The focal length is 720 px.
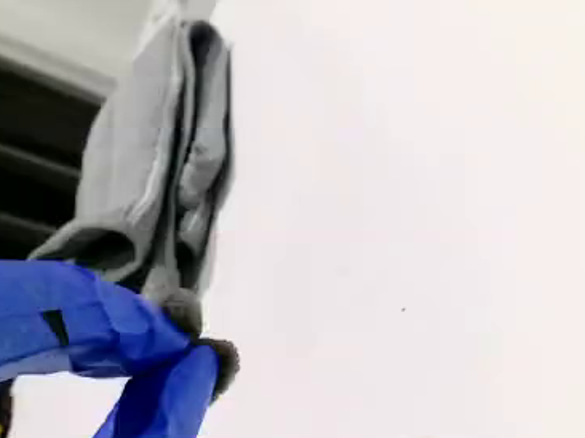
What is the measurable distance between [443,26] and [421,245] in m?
0.052

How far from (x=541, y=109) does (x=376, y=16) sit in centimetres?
8.2

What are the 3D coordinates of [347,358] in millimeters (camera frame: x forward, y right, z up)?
(162, 13, -32)

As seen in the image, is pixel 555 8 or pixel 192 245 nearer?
pixel 555 8

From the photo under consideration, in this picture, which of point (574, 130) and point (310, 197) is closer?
point (574, 130)

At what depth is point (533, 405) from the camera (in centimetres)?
11.2

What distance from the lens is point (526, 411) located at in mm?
113

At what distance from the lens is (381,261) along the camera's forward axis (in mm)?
162

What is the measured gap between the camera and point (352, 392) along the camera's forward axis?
0.514 ft

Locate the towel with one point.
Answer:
(157, 155)

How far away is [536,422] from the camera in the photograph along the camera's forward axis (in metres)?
0.110

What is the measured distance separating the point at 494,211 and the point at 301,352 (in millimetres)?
70

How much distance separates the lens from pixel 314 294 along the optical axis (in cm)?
18.6

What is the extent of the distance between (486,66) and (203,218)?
15.1 centimetres

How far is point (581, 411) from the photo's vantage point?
10.4 cm

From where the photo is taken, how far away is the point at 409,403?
0.138 m

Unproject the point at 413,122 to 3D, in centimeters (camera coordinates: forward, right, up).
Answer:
(16.7, 2.7, 2.2)

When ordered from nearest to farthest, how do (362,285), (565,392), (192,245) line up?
1. (565,392)
2. (362,285)
3. (192,245)
